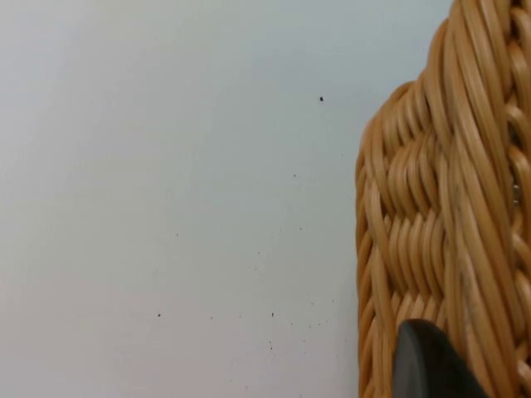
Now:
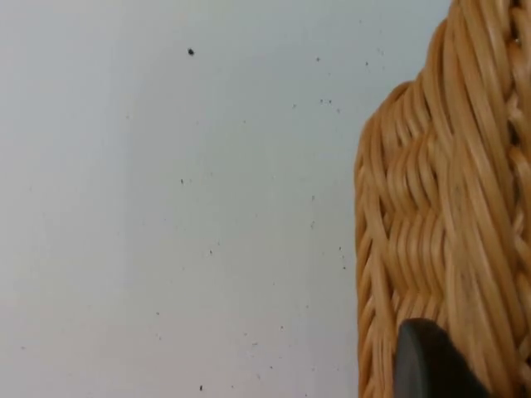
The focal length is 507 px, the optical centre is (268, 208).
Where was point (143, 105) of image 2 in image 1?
[283, 130]
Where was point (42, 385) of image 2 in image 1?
[182, 268]
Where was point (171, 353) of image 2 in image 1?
[260, 286]
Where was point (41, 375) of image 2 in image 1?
[183, 261]
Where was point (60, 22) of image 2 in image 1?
[251, 66]
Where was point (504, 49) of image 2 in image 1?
moved
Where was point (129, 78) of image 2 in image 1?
[280, 112]
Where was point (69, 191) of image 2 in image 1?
[229, 161]
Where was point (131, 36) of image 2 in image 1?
[287, 89]
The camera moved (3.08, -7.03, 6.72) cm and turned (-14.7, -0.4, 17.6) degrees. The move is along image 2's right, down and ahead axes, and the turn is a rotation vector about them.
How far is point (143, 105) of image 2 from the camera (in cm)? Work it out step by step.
Same point in image 1: (283, 130)
Lens distortion: small
Without the rotation = (283, 130) rotated by (14.7, 0.4, -17.6) degrees = (241, -11)
Parallax in y = -11 - 105 = -116 px
Pixels from centre = -11 - 208 = -219 px
Depth = (focal length · move down - pixels from centre · move ahead) / parallax = (507 · (-7.03) - (-219) · 6.72) / (-116) = (-3564.21 - (-1471.68)) / (-116) = -2092.53 / (-116) = 18.0 cm
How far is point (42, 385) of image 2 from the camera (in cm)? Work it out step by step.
Same point in image 1: (182, 268)
Lens distortion: small
Without the rotation = (182, 268) rotated by (14.7, 0.4, -17.6) degrees = (188, 162)
Parallax in y = 162 - 385 = -223 px
Pixels from centre = 162 - 208 = -46 px
Depth = (focal length · move down - pixels from centre · move ahead) / parallax = (507 · (-7.03) - (-46) · 6.72) / (-223) = (-3564.21 - (-309.12)) / (-223) = -3255.09 / (-223) = 14.6 cm
